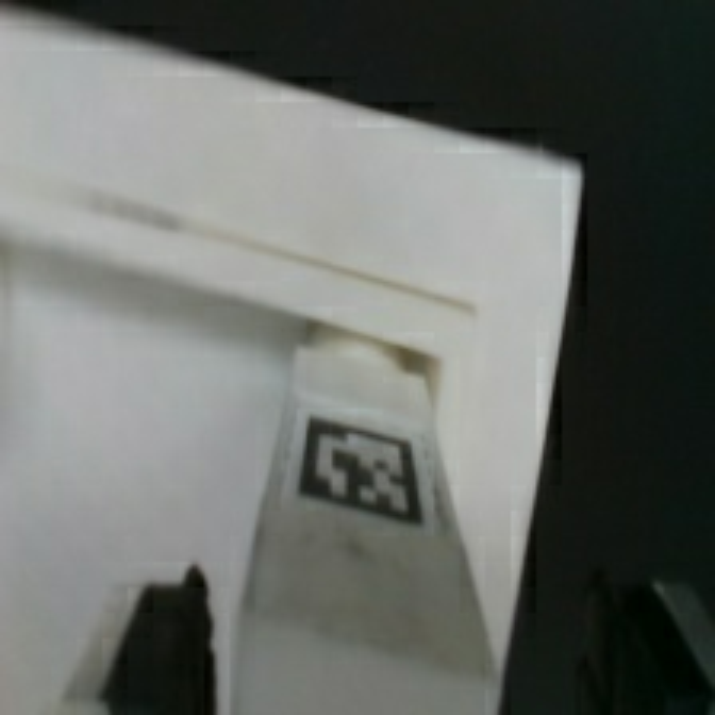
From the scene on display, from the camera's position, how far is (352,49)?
5.33 inches

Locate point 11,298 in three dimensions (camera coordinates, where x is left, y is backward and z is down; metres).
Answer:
(0.099, -0.143, -0.009)

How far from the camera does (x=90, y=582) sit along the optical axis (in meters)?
0.145

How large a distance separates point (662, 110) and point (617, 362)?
0.040 meters

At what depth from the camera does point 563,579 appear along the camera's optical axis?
15.7 cm

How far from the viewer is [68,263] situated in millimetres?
140

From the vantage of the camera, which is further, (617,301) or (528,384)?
(617,301)

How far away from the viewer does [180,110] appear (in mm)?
112

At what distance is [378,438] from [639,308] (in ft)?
0.315

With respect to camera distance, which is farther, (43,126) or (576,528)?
(576,528)

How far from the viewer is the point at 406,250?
0.115m

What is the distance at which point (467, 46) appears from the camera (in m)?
0.135

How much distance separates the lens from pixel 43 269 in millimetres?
141

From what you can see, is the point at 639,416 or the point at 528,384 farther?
the point at 639,416

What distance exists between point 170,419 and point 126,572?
26 mm

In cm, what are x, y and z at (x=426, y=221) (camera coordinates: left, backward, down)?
(-1.4, -11.4, -1.7)

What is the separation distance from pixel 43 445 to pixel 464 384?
12.4 cm
